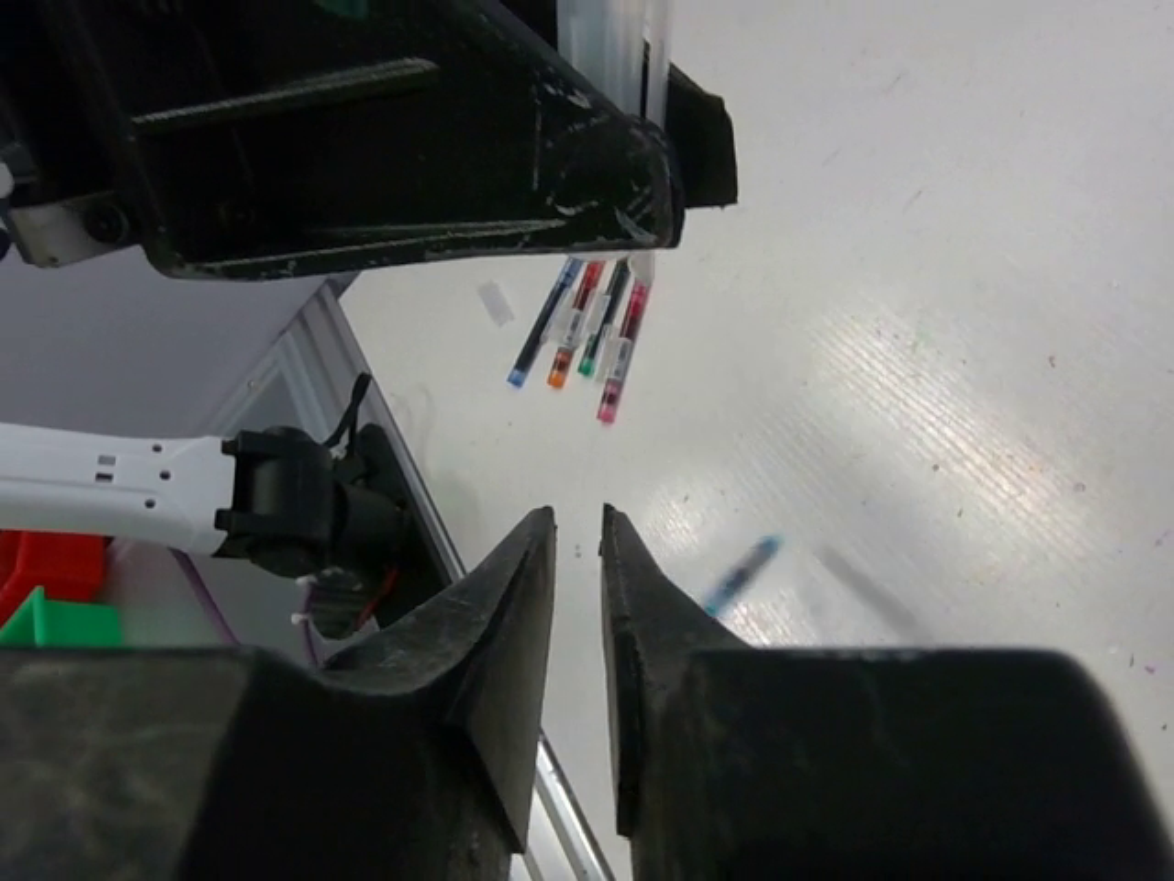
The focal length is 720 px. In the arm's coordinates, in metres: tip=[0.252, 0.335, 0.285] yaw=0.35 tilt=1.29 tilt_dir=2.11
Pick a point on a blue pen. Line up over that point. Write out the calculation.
Blue pen: at (760, 555)
Going straight down, the gripper lands at: (884, 635)
Gap right in the picture ≈ -0.063 m
Gap up in the picture ≈ 0.047 m
Picture right, in the arm's axes = (cos(yaw), sin(yaw)) = (cos(0.35), sin(0.35)) = (0.939, 0.343)
Picture up, in the arm's axes = (-sin(yaw), cos(yaw)) = (-0.343, 0.939)
Move = gap right · picture right + gap up · picture up = -0.063 · (0.939, 0.343) + 0.047 · (-0.343, 0.939) = (-0.075, 0.023) m
Target = tip + move = (0.252, 0.335) + (-0.075, 0.023) = (0.177, 0.358) m
Length of the move = √((-0.075)² + 0.023²) = 0.078 m
Lined up before moving (within 0.02 m)? 0.078 ≥ 0.02, so no
